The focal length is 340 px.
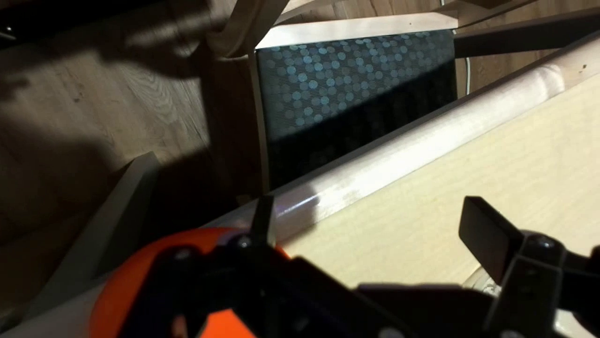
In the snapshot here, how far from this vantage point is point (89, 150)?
0.93 meters

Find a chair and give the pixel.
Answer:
(356,80)

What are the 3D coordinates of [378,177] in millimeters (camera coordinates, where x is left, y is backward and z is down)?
(-64, -290, 7)

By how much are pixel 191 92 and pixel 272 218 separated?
93.5 centimetres

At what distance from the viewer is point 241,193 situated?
110.1 centimetres

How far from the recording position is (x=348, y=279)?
0.994 feet

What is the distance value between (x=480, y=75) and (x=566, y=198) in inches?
47.96

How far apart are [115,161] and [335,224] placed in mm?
867

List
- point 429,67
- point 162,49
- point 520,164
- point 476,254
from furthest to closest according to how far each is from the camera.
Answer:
point 162,49 > point 429,67 > point 520,164 > point 476,254

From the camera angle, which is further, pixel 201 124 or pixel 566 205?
pixel 201 124

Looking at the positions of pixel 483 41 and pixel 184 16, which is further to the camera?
pixel 184 16

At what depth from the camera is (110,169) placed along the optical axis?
95.4 centimetres

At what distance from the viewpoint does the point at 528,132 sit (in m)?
0.33

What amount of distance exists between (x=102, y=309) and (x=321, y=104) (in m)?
0.45

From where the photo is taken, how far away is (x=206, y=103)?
1009mm

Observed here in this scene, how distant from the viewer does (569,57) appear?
348 mm

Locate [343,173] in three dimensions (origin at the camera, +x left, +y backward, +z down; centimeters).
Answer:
(-3.4, -28.8, 0.3)

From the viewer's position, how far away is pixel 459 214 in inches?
12.91
